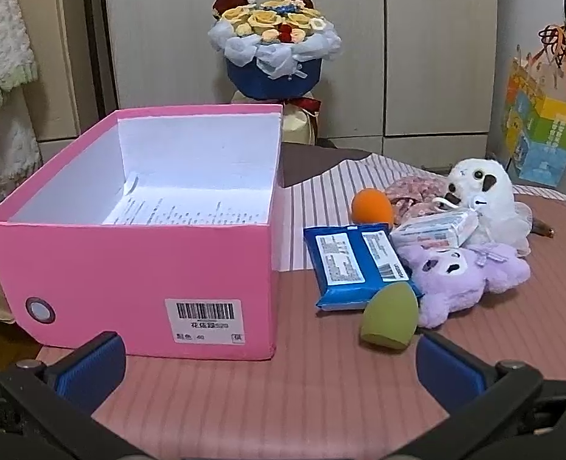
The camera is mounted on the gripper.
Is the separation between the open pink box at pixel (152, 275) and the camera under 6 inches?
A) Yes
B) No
B
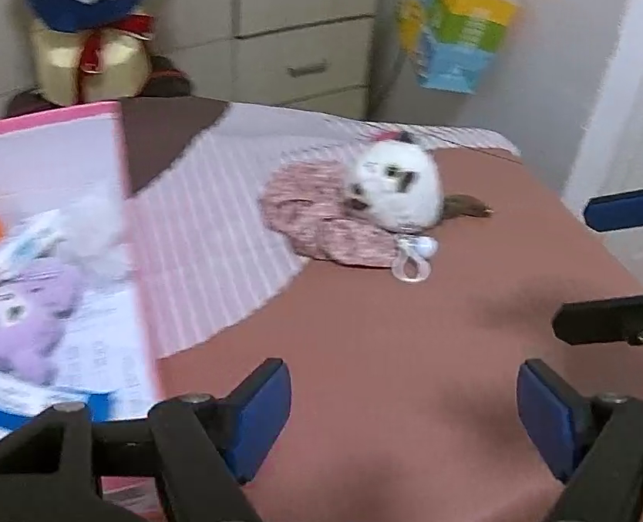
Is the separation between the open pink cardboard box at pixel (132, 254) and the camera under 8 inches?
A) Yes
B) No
B
